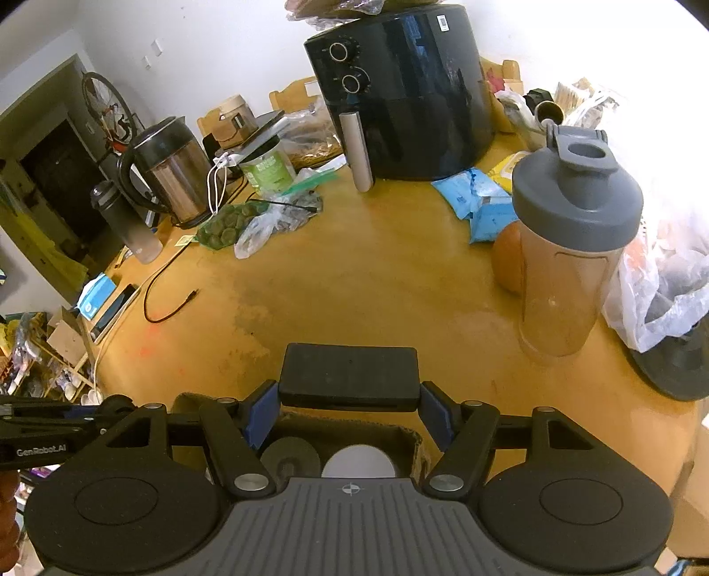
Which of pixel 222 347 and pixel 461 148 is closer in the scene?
pixel 222 347

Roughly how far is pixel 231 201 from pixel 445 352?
637mm

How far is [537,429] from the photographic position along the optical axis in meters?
0.073

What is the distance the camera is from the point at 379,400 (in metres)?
0.119

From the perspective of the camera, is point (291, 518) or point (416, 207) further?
point (416, 207)

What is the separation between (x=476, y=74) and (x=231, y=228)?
1.667ft

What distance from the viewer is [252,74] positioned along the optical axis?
1.003 m

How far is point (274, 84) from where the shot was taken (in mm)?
994

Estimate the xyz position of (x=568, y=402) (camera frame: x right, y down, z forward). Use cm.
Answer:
(19.1, 8.3, 23.7)

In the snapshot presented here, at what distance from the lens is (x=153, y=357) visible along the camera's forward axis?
461 mm

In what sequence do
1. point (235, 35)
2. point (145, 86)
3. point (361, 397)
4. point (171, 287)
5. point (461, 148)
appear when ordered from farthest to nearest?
point (145, 86)
point (235, 35)
point (171, 287)
point (461, 148)
point (361, 397)

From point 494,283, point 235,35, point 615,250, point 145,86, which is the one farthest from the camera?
point 145,86

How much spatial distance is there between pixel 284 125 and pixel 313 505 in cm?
68.5

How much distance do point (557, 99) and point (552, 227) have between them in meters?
0.458

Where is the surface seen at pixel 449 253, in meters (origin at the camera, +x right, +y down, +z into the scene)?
(0.123, -0.068, 0.394)

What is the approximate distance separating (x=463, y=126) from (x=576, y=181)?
1.232ft

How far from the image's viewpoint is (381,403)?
119 mm

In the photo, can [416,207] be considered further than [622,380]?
Yes

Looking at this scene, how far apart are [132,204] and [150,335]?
1.151ft

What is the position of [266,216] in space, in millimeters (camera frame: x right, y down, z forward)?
(-146, -158, 548)

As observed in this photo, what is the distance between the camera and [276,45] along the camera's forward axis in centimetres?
84.9

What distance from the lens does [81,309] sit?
62.8cm

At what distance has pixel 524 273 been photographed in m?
0.222
